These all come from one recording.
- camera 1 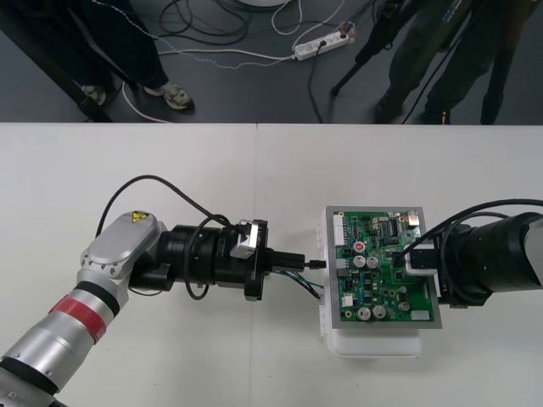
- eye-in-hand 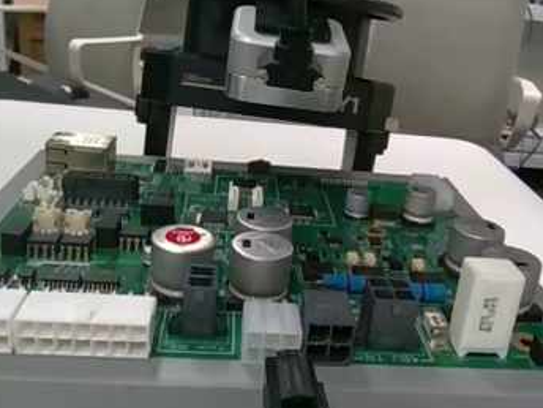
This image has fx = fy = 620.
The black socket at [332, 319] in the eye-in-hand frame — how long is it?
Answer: 2.0 centimetres.
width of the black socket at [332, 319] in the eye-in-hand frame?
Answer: 1.3 centimetres.
